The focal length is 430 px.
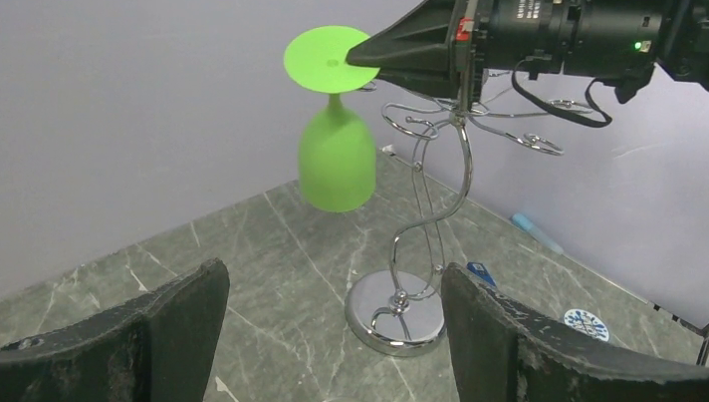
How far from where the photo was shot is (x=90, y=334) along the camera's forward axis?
0.080 meters

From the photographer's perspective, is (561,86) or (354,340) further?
(561,86)

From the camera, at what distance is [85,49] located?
0.488 metres

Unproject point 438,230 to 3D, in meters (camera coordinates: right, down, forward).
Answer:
(0.153, 0.055, 0.784)

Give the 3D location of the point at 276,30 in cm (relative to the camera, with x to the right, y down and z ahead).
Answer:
(-11.9, -25.8, 66.2)

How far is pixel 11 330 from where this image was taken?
505mm

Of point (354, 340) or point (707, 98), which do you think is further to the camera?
point (707, 98)

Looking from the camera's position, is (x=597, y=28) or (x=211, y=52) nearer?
(x=597, y=28)

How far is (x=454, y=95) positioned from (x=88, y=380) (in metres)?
0.307

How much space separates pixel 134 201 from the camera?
62.4cm

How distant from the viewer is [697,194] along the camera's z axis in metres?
0.664

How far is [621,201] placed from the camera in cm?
74.3

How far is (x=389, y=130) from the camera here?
1028 mm

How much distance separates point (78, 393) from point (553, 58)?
1.054ft

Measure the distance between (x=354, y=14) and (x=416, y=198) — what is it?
1.178 feet

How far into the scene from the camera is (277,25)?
65.9 centimetres

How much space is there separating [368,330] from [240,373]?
0.170m

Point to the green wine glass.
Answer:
[336,162]
